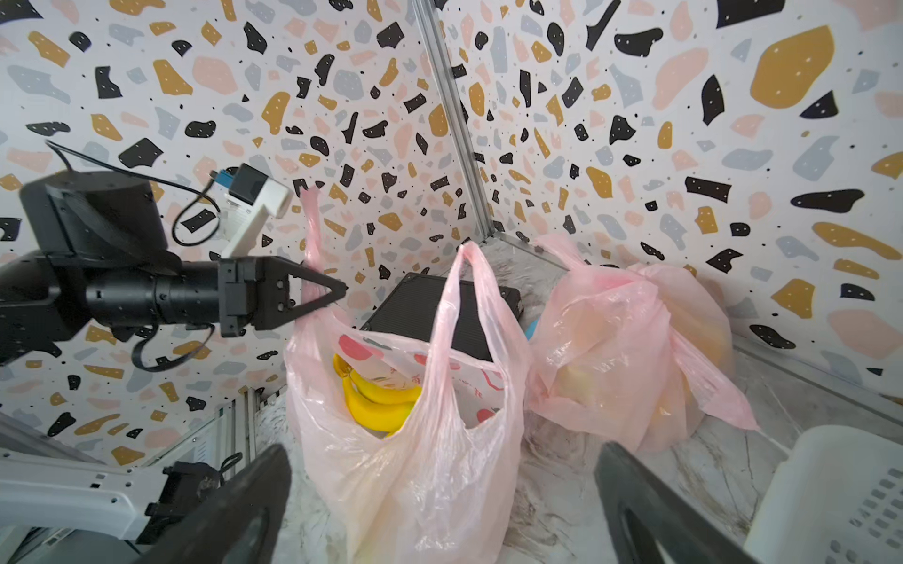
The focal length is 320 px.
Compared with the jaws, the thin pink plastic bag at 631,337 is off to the right.
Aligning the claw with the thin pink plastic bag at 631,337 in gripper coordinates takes 0.203 m right and 0.120 m down.
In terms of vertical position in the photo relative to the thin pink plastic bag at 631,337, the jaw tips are further down.
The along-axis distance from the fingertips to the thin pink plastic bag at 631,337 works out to 0.223 m.
